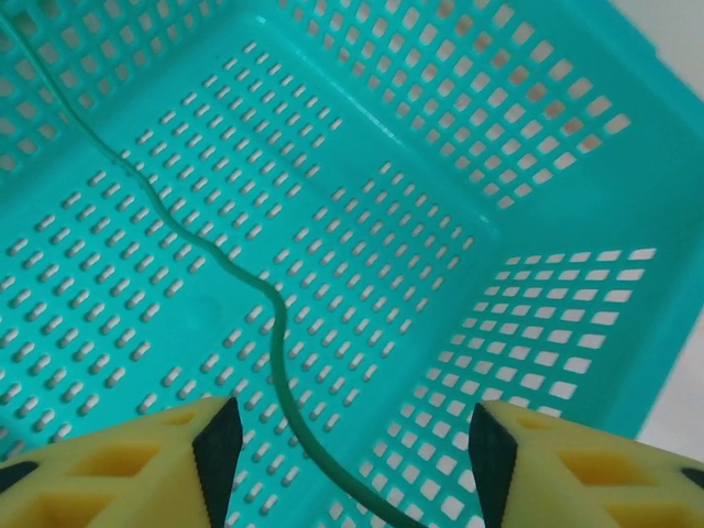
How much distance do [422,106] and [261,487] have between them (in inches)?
7.80

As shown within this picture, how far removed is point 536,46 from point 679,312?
0.11m

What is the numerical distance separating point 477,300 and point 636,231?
0.254 ft

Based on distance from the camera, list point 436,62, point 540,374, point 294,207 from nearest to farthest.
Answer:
point 540,374, point 436,62, point 294,207

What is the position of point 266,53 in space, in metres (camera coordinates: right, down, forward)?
(-0.045, -0.114, 0.233)

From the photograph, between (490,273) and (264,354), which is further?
(490,273)

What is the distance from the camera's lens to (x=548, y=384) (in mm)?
153

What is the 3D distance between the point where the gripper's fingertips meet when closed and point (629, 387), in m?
0.10

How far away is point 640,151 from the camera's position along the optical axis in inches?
6.66

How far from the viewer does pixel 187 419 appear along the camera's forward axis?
8.0cm

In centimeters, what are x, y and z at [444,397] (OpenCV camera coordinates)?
(4.1, 5.8, 18.8)

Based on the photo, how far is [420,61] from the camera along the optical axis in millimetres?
201

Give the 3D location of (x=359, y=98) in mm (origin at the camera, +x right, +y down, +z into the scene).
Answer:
(5, -91, 236)

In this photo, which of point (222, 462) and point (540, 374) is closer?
point (222, 462)

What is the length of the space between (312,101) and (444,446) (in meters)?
0.18

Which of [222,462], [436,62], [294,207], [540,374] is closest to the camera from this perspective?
[222,462]

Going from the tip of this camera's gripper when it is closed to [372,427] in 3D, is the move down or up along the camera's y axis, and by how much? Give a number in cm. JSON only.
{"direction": "down", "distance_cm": 4.4}

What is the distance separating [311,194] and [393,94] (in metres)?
0.07

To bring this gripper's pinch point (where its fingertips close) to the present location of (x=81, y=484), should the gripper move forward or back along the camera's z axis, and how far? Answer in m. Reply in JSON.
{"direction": "back", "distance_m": 0.035}

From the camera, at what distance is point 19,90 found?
0.17 metres

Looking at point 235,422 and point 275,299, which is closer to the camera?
point 235,422

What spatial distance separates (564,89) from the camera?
0.569 feet

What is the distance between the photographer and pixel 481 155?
0.22 m

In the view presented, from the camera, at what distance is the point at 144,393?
7.57 inches

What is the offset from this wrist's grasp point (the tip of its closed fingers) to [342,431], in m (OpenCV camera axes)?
(-0.005, 0.046, 0.111)

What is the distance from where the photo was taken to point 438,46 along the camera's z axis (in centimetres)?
19.2

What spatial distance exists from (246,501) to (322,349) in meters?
0.07
